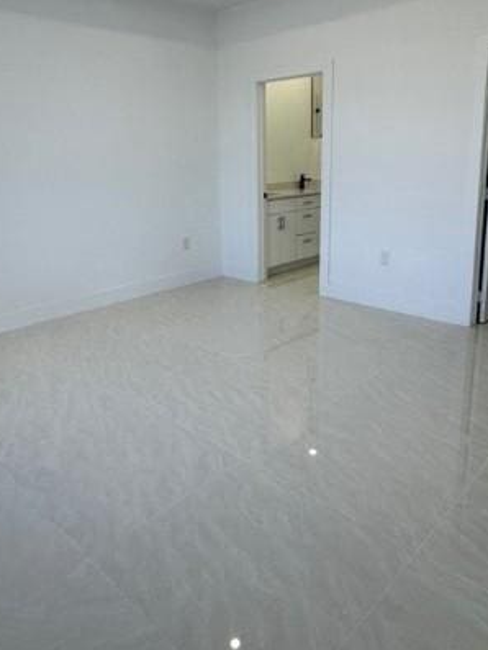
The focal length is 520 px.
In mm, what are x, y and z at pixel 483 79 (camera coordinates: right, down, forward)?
(1671, -1740, 3539)

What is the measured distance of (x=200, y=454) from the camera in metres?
2.48

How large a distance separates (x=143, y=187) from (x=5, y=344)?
1.86 meters

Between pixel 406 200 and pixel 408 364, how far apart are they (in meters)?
1.45

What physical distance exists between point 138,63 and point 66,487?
3.64 metres

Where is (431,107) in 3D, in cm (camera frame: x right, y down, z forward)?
(141, -167, 383)

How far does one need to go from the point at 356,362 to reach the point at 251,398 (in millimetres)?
856

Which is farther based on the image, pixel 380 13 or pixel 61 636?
pixel 380 13

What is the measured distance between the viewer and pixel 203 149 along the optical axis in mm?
5066

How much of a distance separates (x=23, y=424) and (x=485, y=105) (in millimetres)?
3626

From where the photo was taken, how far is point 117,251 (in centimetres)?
460

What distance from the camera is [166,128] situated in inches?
183

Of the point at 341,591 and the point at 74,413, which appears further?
the point at 74,413

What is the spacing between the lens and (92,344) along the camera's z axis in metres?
3.75

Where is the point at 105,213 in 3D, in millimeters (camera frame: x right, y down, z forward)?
(-1231, -1006, 4405)

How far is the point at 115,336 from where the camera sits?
391 cm

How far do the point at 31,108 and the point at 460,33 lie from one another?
3.21 m

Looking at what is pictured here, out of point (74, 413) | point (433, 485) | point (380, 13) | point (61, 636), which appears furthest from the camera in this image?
point (380, 13)

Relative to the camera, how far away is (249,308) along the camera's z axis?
460 centimetres

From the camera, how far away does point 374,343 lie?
3.82 m

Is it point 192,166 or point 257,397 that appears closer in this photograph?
point 257,397

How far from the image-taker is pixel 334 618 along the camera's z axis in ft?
5.60

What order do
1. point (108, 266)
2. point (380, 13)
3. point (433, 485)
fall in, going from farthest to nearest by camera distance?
1. point (108, 266)
2. point (380, 13)
3. point (433, 485)
